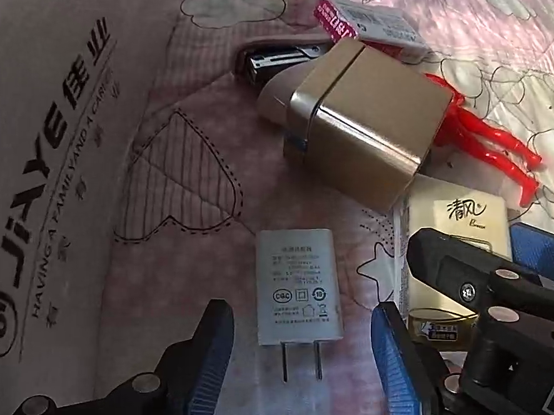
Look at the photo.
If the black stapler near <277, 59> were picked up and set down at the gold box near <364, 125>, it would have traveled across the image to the right.
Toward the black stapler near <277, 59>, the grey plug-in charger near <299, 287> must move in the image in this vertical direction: up.
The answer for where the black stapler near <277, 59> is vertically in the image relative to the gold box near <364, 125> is up.
